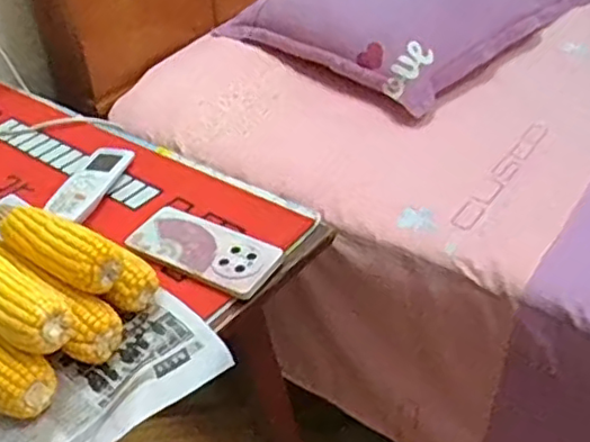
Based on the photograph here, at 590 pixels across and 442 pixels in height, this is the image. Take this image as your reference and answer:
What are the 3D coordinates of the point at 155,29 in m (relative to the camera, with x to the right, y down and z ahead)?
(-0.255, -0.348, 1.238)

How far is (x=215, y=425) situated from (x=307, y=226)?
2.177 feet

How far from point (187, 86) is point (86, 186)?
36.6 centimetres

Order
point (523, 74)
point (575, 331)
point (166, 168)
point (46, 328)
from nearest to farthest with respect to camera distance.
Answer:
point (46, 328) → point (575, 331) → point (166, 168) → point (523, 74)

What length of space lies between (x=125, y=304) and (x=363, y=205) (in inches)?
14.67

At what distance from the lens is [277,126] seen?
1037mm

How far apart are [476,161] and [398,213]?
166 mm

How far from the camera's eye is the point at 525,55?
1.15 m

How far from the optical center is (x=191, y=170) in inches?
32.87

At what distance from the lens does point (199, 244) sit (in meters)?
0.70

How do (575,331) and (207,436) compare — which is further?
(207,436)

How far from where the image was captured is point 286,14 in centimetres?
118.7

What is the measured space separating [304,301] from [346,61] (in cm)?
39.4

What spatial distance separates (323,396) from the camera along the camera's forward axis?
41.62 inches

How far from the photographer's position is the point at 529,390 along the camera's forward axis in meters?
0.84

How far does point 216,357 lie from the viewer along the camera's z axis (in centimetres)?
61.1

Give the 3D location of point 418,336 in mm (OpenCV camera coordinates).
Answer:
(158, 151, 901)

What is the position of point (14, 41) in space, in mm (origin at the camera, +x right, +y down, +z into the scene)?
(-469, -301, 1110)

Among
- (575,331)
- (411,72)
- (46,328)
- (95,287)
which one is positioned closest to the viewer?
(46,328)

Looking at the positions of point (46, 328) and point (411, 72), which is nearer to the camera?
point (46, 328)

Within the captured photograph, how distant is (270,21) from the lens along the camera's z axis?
119.0cm

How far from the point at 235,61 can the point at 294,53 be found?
0.10m
